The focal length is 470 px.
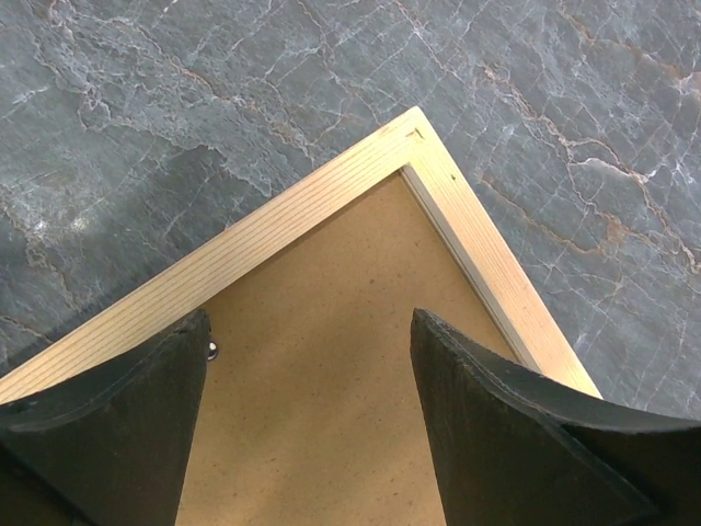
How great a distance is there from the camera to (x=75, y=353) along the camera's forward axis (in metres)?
0.13

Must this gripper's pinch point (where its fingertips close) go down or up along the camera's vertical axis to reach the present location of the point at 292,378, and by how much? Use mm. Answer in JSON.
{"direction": "down", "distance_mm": 24}

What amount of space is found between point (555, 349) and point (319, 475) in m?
0.10

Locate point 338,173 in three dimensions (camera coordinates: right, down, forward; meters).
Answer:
(-0.004, -0.030, 0.159)

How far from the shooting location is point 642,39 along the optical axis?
0.22 metres

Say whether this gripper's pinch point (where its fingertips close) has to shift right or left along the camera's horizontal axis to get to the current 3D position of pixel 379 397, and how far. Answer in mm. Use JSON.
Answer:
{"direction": "right", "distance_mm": 24}

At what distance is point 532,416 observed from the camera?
0.07m

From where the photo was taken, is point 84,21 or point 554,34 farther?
point 554,34

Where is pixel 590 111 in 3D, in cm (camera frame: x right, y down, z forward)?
(10.4, -6.6, 21.4)

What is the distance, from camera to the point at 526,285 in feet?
0.59

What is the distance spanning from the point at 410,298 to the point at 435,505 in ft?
0.26

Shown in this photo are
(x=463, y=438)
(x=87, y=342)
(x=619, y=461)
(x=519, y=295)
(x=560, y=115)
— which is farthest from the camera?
(x=560, y=115)

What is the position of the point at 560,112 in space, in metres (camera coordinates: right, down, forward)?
(0.089, -0.064, 0.209)

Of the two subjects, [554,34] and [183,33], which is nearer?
[183,33]

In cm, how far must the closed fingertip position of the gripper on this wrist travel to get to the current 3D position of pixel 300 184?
4.4

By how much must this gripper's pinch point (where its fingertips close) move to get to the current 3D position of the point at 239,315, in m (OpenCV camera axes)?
(-0.026, 0.001, 0.016)

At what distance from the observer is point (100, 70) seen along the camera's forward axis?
0.15 meters

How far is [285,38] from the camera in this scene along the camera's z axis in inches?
6.88

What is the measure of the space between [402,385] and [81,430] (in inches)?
5.20

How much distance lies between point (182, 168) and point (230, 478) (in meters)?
0.11

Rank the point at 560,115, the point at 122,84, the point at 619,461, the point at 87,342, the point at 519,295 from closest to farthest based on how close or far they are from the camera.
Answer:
the point at 619,461
the point at 87,342
the point at 122,84
the point at 519,295
the point at 560,115

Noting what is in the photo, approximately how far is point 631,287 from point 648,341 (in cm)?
2.5

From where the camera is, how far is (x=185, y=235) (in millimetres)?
162

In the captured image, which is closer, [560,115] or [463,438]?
[463,438]

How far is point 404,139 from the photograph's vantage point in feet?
0.55

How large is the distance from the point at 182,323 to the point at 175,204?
0.177 ft

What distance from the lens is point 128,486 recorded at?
82 mm
